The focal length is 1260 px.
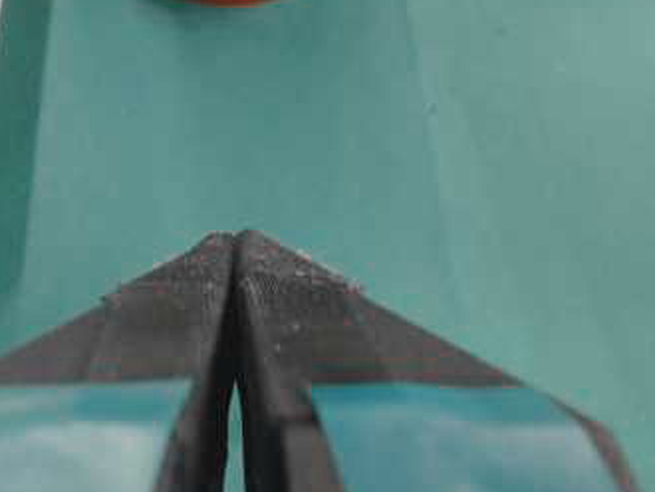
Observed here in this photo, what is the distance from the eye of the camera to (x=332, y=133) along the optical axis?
1.297 ft

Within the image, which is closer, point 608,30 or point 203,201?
point 203,201

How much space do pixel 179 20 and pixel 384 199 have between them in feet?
0.322

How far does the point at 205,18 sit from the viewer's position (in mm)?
422

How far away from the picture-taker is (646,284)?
37.8 cm

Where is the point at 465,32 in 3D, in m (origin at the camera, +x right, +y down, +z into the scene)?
(0.048, -0.074, 0.444)

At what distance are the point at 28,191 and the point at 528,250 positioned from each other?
0.146 metres

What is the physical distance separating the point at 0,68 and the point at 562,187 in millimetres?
178

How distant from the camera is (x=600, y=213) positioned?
39.4 centimetres

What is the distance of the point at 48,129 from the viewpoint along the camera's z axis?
37.2 cm

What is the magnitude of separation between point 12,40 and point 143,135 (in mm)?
59

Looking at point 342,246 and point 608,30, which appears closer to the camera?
point 342,246

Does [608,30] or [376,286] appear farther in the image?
[608,30]

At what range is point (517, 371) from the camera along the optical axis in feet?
1.133

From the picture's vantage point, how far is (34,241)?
0.342m

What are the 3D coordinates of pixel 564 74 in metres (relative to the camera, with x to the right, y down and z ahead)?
(0.080, -0.058, 0.438)

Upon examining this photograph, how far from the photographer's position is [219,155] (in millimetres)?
379

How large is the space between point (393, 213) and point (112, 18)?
11.8cm

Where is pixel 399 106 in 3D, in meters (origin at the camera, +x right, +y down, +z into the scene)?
(0.023, -0.045, 0.411)

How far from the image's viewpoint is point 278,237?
36.0cm
